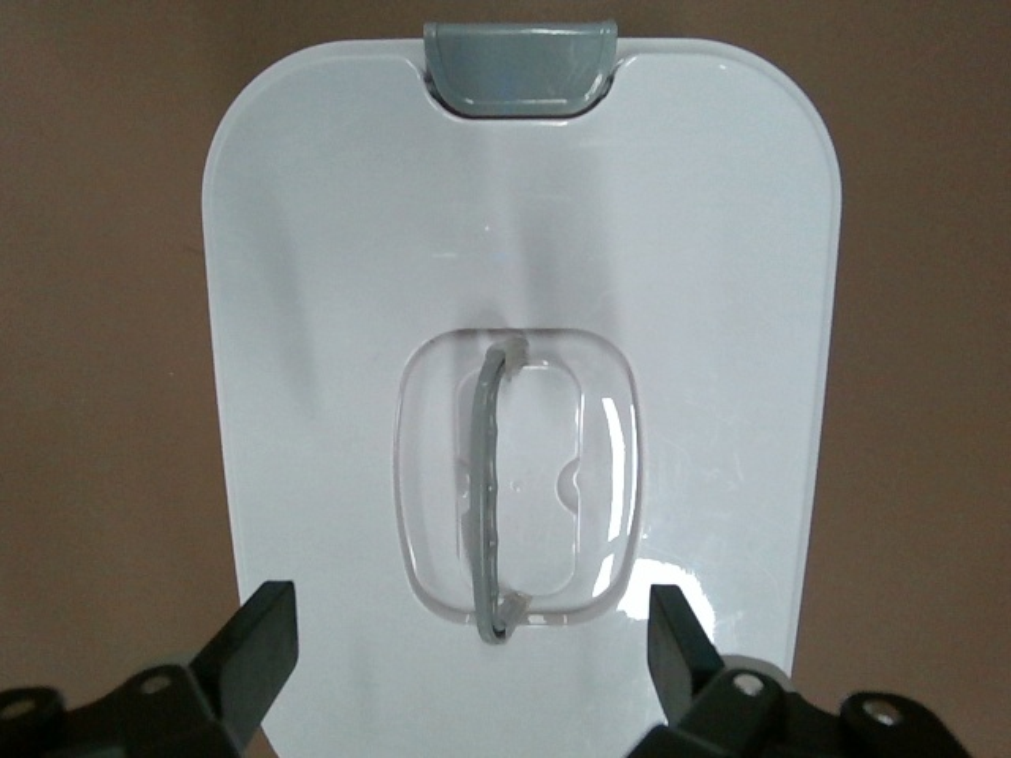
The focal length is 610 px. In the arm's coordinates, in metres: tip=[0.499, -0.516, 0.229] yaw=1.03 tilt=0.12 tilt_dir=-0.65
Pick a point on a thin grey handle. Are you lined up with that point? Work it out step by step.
Thin grey handle: at (496, 615)
Going straight down, the gripper lands at: (485, 514)
Error right in the picture ≈ 0.003 m
Error up in the picture ≈ -0.042 m
Picture right, in the arm's axes = (cos(yaw), sin(yaw)) = (cos(1.03), sin(1.03)) = (0.515, 0.857)
Picture up, in the arm's axes = (-sin(yaw), cos(yaw)) = (-0.857, 0.515)
Move = error right × picture right + error up × picture up = 0.003 × (0.515, 0.857) + (-0.042) × (-0.857, 0.515) = (0.038, -0.019) m
New position = tip + move = (0.499, -0.516) + (0.038, -0.019) = (0.537, -0.535) m
Distance to move = √(0.038² + (-0.019)²) = 0.042 m
Lined up (within 0.02 m)? 0.042 ≥ 0.02, so no
